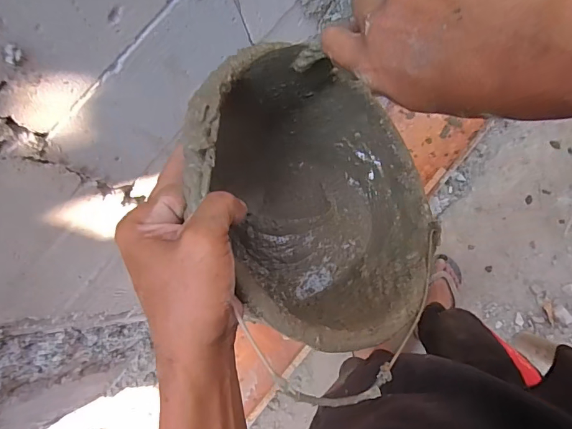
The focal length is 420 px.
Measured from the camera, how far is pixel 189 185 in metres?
0.277

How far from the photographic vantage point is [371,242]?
482mm

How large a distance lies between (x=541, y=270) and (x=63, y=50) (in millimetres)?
1357

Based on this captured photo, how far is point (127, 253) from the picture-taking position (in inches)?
10.15

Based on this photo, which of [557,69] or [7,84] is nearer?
[557,69]

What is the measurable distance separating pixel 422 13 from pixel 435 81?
37 millimetres

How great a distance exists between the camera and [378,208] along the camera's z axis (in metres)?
0.492

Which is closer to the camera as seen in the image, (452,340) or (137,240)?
(137,240)

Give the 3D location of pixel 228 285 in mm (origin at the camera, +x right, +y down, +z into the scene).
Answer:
(-34, 42, 248)

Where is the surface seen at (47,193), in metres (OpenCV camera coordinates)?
(-0.285, -0.025, 0.503)

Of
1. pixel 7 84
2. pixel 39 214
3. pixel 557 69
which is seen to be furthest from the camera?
pixel 39 214

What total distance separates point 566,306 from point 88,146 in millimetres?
1340

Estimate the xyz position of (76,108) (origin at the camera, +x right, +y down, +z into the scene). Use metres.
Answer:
(-0.230, -0.116, 0.462)

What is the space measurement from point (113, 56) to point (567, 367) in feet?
1.943

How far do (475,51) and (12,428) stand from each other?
1.086m

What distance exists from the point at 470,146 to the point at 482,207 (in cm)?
20.4

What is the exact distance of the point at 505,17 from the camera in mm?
202

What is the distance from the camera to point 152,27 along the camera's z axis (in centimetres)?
47.0

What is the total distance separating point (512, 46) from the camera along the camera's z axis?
0.663 ft

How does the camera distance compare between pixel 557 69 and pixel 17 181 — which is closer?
pixel 557 69

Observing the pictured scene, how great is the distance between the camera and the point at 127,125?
544 mm

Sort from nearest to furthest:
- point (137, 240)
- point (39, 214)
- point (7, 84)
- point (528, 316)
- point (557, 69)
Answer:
1. point (557, 69)
2. point (137, 240)
3. point (7, 84)
4. point (39, 214)
5. point (528, 316)

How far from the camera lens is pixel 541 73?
0.644 feet
